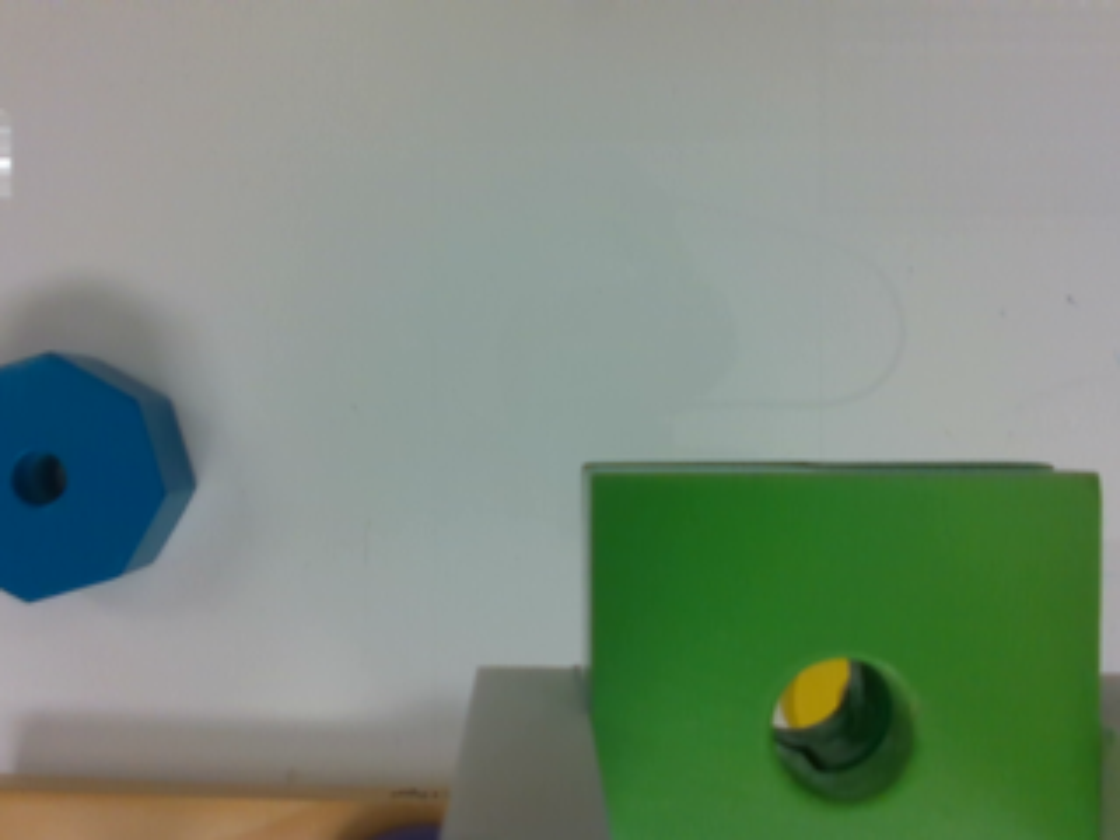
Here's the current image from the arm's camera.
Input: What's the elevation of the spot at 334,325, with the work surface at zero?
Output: 0 millimeters.
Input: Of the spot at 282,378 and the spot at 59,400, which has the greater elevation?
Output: The spot at 59,400.
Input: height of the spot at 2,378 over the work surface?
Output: 27 millimeters.
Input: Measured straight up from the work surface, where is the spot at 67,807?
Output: 21 millimeters.
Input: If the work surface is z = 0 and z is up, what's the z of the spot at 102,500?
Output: 26 millimeters.
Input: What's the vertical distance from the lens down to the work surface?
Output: 349 millimeters.
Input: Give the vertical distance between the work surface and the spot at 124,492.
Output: 26 millimeters.
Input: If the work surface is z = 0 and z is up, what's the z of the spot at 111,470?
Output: 26 millimeters.
